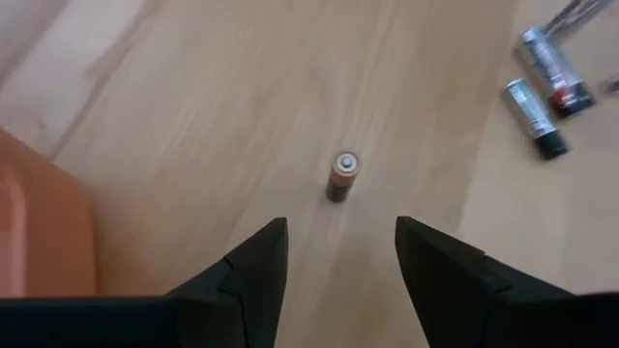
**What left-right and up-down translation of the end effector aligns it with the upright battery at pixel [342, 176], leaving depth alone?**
Right: 1 mm, then up: 17 mm.

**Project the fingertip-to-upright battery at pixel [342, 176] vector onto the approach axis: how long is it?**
7 mm.

